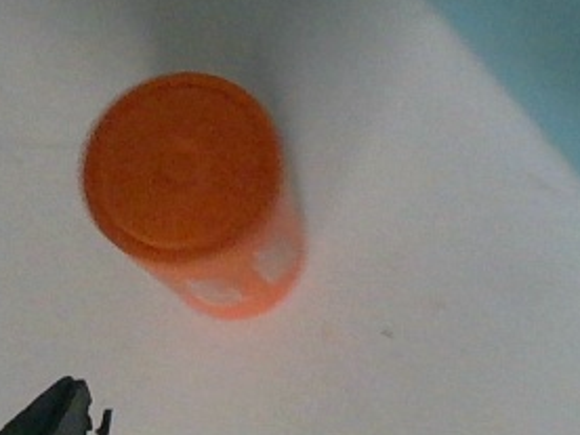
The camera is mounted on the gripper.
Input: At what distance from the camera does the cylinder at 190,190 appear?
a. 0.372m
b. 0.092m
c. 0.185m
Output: c
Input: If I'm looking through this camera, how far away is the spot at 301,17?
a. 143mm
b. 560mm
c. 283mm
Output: c
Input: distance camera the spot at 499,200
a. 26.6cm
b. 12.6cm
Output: a
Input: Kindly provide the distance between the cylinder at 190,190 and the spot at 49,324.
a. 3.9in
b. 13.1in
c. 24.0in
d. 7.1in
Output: a
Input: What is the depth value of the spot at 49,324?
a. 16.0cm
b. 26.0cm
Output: b
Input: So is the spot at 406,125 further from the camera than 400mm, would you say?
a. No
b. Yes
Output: a
